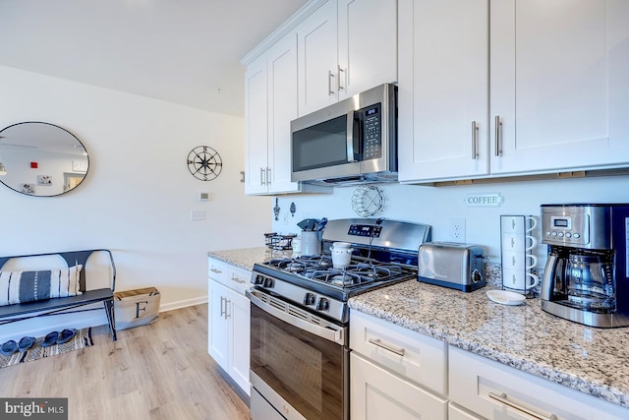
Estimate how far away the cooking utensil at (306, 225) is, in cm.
211.5
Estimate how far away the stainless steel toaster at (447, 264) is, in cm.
125.3
